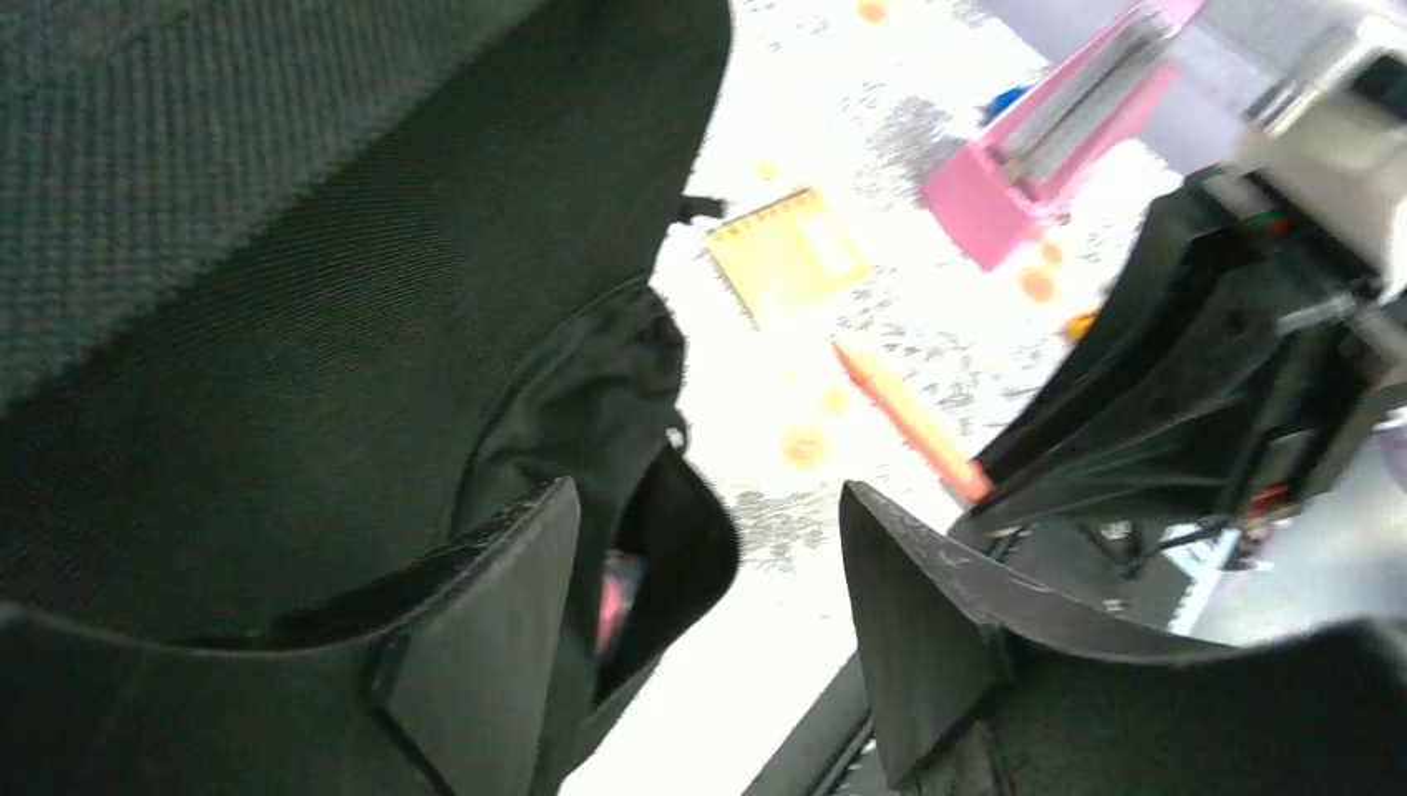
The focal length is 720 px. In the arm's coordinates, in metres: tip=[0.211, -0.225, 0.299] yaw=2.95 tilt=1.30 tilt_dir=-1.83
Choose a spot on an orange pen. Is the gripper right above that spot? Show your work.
Orange pen: at (959, 471)
Where the gripper would land: (604, 614)
Offset right in the picture: about 0.104 m
Offset up in the picture: about 0.034 m
Picture right, in the arm's axes = (cos(yaw), sin(yaw)) = (cos(2.95), sin(2.95)) = (-0.982, 0.190)
Picture up, in the arm's axes = (-sin(yaw), cos(yaw)) = (-0.190, -0.982)
Move = offset right * picture right + offset up * picture up = 0.104 * (-0.982, 0.190) + 0.034 * (-0.190, -0.982) = (-0.109, -0.014) m
Target = tip + move = (0.211, -0.225) + (-0.109, -0.014) = (0.102, -0.239) m
Length of the move = sqrt((-0.109)^2 + (-0.014)^2) = 0.110 m
Lined up (within 0.02 m)? 0.110 >= 0.02, so no
